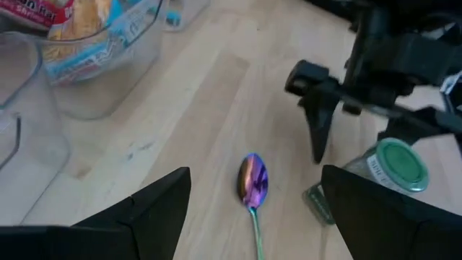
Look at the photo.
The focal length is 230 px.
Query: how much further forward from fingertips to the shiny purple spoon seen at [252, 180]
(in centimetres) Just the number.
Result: 11.0
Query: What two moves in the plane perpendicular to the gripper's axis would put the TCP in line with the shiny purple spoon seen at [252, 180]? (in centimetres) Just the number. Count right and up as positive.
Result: 0.9, -7.1
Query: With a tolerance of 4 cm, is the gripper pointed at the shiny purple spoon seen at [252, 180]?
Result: no
